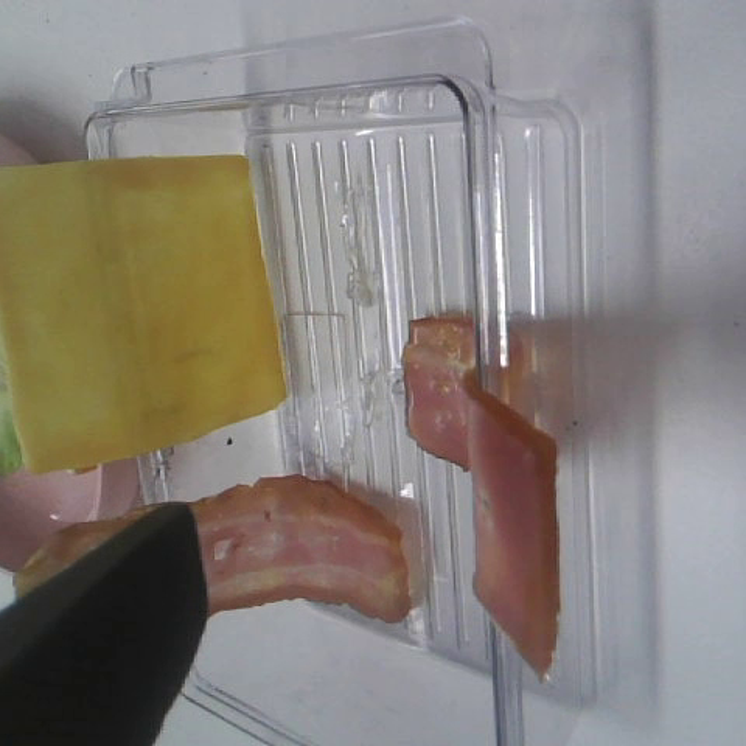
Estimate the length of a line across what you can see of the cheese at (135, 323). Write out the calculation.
True size ≈ 8.5 cm
Opposite edges: (107, 160), (158, 447)
Size in the image = √((158 - 107)² + (447 - 160)²) = 291 px
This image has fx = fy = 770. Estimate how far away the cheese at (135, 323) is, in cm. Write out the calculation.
Depth = focal length × true size / size in the image = 770 × 8.5 / 291 = 22.5 cm
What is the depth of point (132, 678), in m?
0.099
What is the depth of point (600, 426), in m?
0.214
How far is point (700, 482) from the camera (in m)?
0.201
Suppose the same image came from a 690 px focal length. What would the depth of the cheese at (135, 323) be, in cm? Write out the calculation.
Depth = focal length × true size / size in the image = 690 × 8.5 / 291 = 20.2 cm
